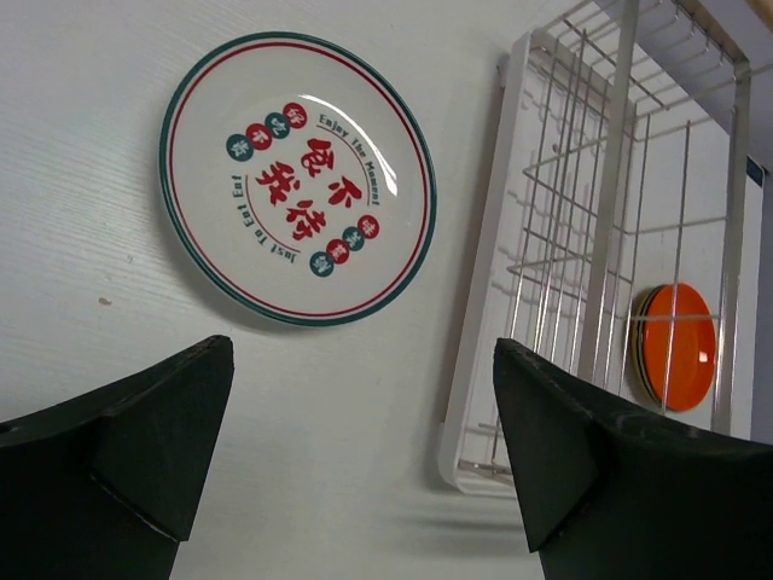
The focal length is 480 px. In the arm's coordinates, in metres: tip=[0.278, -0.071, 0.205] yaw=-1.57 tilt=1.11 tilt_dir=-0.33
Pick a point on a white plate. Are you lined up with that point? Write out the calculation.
White plate: at (298, 178)
Going straight down, the gripper lands at: (211, 350)
Offset right in the image ≈ 0.049 m
Offset up in the image ≈ 0.120 m
Image right, in the arm's axes = (cos(yaw), sin(yaw)) = (cos(-1.57), sin(-1.57)) = (0.001, -1.000)
Image up, in the arm's axes = (-sin(yaw), cos(yaw)) = (1.000, 0.001)
Move = offset right × image right + offset up × image up = 0.049 × (0.001, -1.000) + 0.120 × (1.000, 0.001) = (0.120, -0.049) m
Goal = tip + move = (0.278, -0.071) + (0.120, -0.049) = (0.398, -0.120) m
Length of the move = √(0.120² + (-0.049)²) = 0.130 m
Lined up (within 0.02 m)? 0.130 ≥ 0.02, so no
